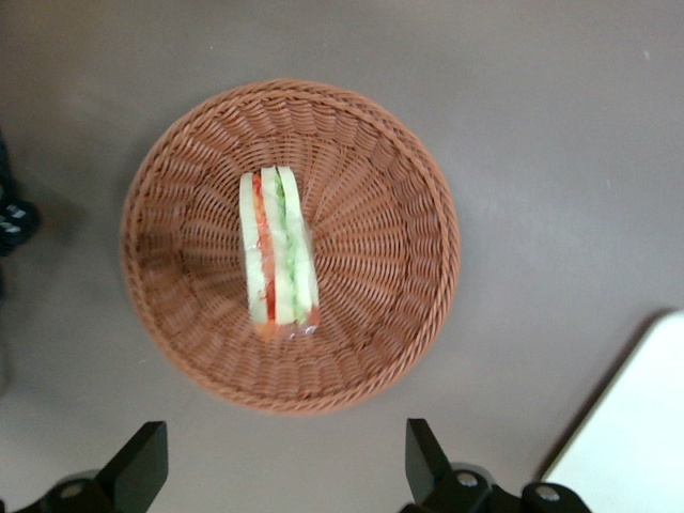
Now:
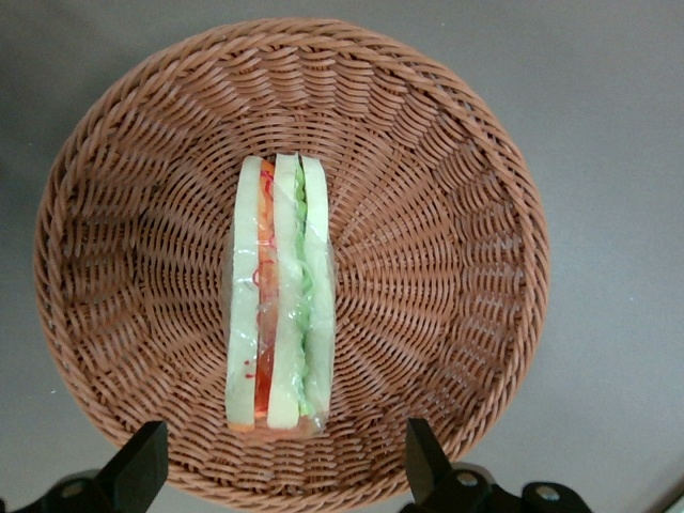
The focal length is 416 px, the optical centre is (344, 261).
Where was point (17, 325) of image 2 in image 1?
[113, 317]
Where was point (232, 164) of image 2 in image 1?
[234, 180]
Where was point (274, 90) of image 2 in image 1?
[252, 127]
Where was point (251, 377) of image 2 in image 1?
[263, 299]
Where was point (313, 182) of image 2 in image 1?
[287, 182]
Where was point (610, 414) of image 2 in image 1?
[546, 313]
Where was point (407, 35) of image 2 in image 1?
[335, 71]
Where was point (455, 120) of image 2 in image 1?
[370, 124]
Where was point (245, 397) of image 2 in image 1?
[261, 309]
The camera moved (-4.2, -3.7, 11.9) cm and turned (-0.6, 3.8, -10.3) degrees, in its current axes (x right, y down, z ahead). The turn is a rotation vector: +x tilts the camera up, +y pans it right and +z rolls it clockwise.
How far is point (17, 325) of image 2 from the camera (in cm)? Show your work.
Same point in image 1: (113, 317)
Lens distortion: small
Corrected for the turn = (113, 317) rotated by (0.6, -3.8, 10.3) degrees = (70, 268)
Shift in y = 268 - 325 = -57 px
Pixels from centre = 268 - 261 = 7 px
Depth = (focal length * move down - pixels from centre * move ahead) / shift = (416 * (-3.7) - 7 * 11.9) / (-57) = (-1539.2 - 83.3) / (-57) = -1622.5 / (-57) = 28.5 cm
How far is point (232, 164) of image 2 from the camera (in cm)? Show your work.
Same point in image 1: (234, 180)
Lens distortion: small
Corrected for the turn = (234, 180) rotated by (0.6, -3.8, 10.3) degrees = (221, 153)
Shift in x = 221 - 232 = -11 px
Pixels from centre = 221 - 344 = -123 px
Depth = (focal length * move right - pixels from centre * move ahead) / shift = (416 * (-4.2) - (-123) * 11.9) / (-11) = (-1747.2 - (-1463.7)) / (-11) = -283.5 / (-11) = 25.8 cm
